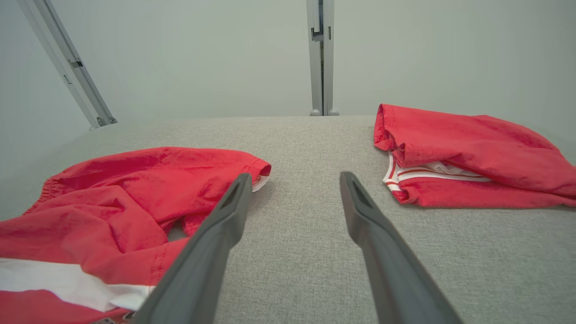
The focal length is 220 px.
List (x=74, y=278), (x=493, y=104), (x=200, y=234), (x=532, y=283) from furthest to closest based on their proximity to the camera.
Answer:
1. (x=493, y=104)
2. (x=74, y=278)
3. (x=532, y=283)
4. (x=200, y=234)

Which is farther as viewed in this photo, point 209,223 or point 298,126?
point 298,126

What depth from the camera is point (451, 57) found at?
640mm

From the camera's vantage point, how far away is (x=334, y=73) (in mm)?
737

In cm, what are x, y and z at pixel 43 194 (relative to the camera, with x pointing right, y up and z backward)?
(-33.9, -4.7, -29.6)

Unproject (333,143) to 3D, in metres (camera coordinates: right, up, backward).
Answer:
(0.074, 0.028, -0.359)

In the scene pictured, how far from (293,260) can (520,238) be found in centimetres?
21.6

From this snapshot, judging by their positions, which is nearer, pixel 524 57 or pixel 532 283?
pixel 532 283

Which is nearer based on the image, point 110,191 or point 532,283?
point 532,283

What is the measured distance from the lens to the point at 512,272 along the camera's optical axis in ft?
0.585

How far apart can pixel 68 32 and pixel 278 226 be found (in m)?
1.204

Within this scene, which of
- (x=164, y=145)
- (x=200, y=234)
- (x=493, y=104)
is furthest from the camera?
(x=493, y=104)

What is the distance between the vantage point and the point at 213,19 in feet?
2.365

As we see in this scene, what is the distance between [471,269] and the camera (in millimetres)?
185

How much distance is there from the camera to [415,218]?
0.751 feet

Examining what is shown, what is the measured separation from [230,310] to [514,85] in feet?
3.049

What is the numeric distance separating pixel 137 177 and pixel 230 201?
0.259m

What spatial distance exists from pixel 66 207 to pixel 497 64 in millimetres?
986

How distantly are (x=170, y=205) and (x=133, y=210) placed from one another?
0.033 metres

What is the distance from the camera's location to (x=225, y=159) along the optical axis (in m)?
0.268

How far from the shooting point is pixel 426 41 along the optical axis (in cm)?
63.1

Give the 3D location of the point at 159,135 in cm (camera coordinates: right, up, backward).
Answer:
(-26.3, 5.2, -46.1)

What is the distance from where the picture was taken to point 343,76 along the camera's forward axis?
738mm
